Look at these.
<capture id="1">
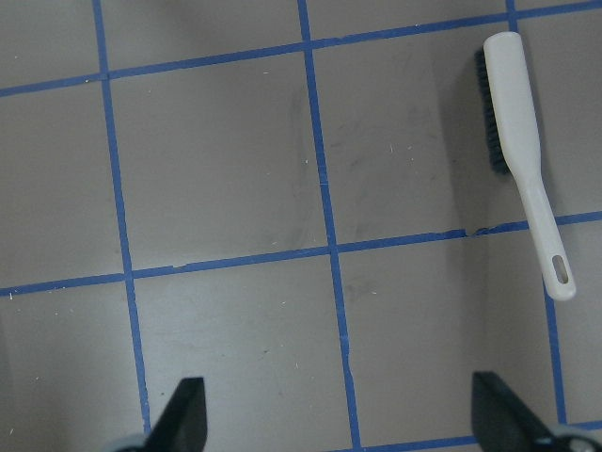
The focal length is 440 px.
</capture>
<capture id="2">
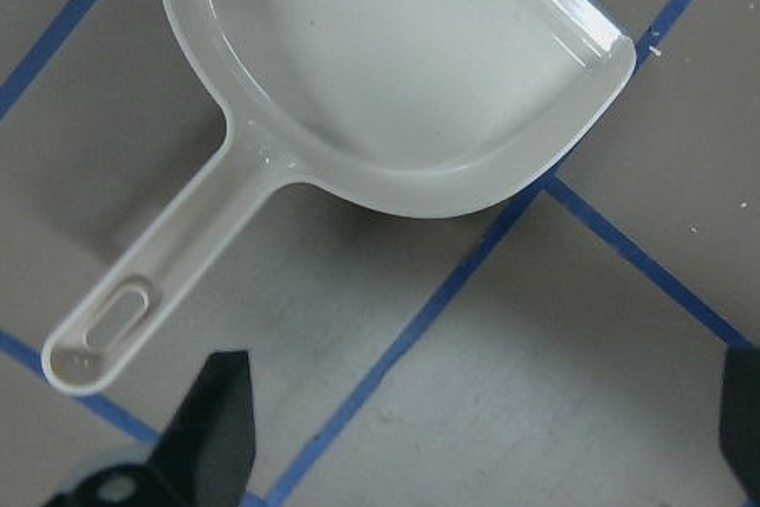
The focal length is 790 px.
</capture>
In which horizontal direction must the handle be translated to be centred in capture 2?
Right
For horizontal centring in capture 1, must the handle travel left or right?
Left
